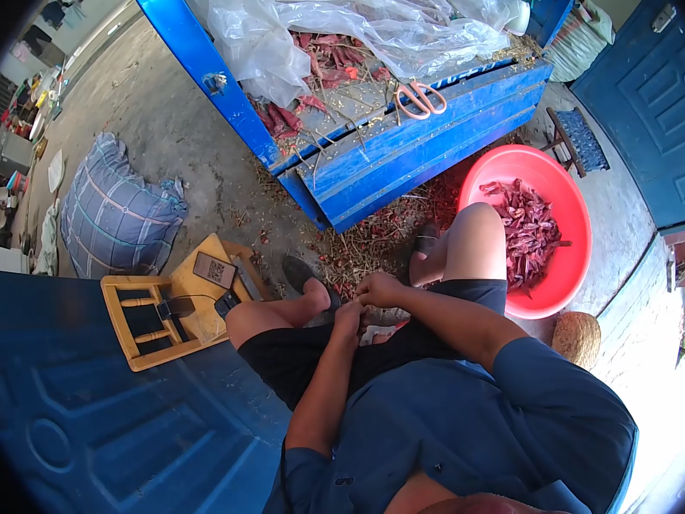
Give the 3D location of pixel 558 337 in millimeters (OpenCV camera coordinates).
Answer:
(969, 369, 843)

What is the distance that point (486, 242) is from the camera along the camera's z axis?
48.4 cm

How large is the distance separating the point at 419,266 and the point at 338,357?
0.451 meters

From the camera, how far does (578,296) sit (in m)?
0.915

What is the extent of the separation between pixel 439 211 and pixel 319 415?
862 mm

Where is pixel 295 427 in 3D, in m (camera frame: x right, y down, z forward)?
(-0.089, 0.306, 0.395)

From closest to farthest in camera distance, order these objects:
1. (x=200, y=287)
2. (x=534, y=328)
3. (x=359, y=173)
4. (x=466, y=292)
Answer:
(x=466, y=292), (x=359, y=173), (x=200, y=287), (x=534, y=328)

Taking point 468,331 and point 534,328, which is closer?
point 468,331

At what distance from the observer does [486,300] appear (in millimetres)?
455

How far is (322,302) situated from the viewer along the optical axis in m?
0.883

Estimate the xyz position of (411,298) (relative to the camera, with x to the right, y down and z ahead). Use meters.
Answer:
(0.131, 0.080, 0.484)

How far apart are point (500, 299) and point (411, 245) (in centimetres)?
55.5

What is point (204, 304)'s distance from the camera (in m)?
0.750

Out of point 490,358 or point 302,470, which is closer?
point 302,470

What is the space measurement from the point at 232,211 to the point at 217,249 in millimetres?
400

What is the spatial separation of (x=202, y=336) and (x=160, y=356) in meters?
0.176

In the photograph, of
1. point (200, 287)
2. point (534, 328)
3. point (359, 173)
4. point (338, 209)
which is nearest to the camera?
point (359, 173)

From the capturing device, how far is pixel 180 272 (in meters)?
0.768

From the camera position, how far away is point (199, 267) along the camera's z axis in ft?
2.451

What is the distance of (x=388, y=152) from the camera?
52.3 centimetres

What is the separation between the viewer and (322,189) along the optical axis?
519mm

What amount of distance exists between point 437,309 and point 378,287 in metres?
0.142

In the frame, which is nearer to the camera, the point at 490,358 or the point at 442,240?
the point at 490,358
